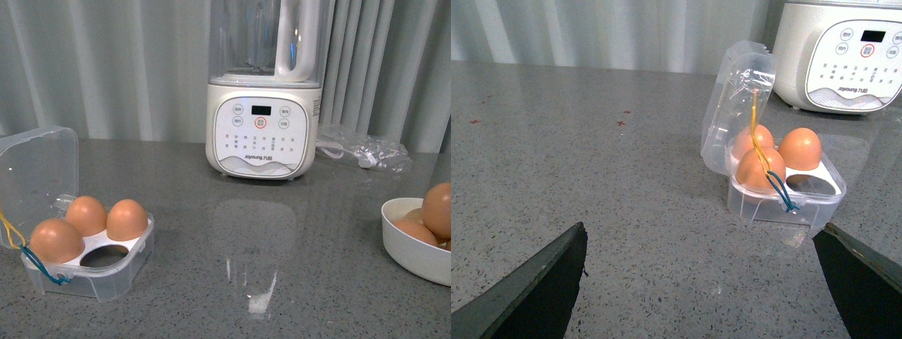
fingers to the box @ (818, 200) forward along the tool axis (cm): 10.9
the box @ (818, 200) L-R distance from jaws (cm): right: 10.7
